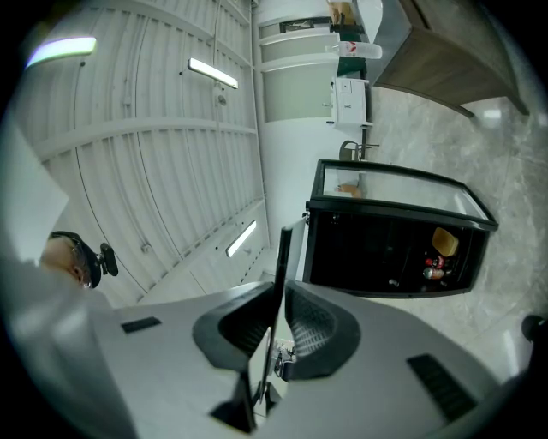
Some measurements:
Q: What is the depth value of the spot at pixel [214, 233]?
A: 218.8 centimeters
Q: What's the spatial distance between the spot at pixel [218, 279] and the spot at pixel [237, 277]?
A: 73.6 centimeters
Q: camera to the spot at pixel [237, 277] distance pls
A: 305.8 centimeters
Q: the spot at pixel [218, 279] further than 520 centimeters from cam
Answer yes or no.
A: No
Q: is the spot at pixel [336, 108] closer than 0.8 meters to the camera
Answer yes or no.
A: No
